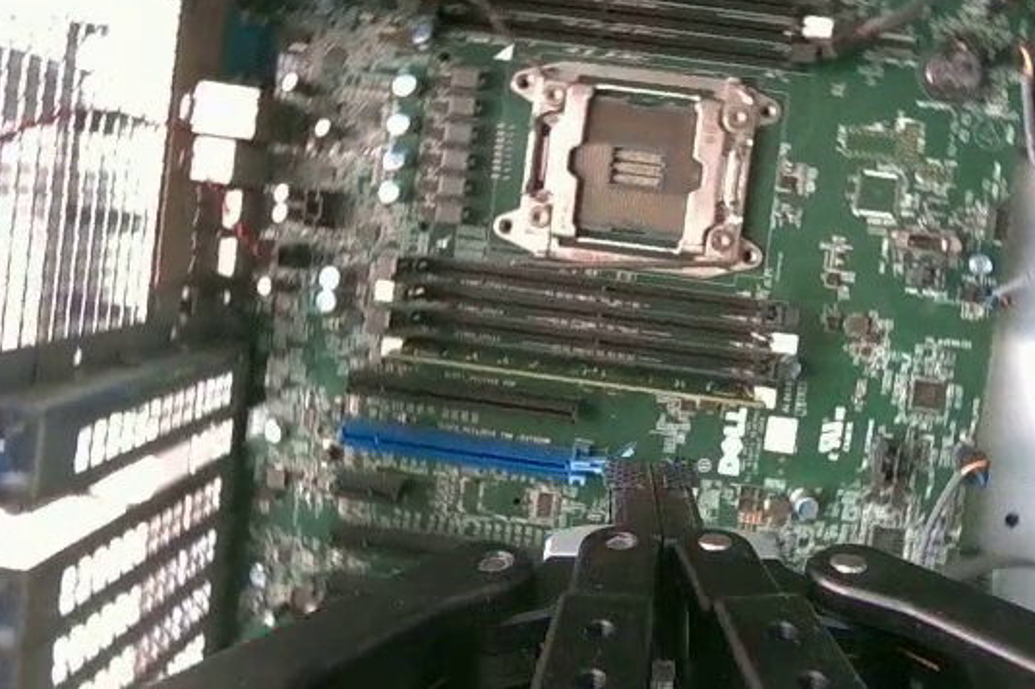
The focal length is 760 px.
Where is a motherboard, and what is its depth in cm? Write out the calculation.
Location: (594, 213)
Edge pixels: (258, 264), (1001, 264)
Size in pixels = 1001 - 258 = 743 px
True size: about 28.9 cm
Depth = focal length * true size / size in pixels = 760 * 28.9 / 743 = 29.6 cm
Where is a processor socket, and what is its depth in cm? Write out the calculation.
Location: (637, 165)
Edge pixels: (527, 156), (746, 182)
Size in pixels = sqrt((746 - 527)^2 + (182 - 156)^2) = 221 px
True size: about 8.4 cm
Depth = focal length * true size / size in pixels = 760 * 8.4 / 221 = 28.9 cm
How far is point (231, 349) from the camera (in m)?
0.291
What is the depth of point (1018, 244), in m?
0.295
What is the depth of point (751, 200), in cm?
29.4
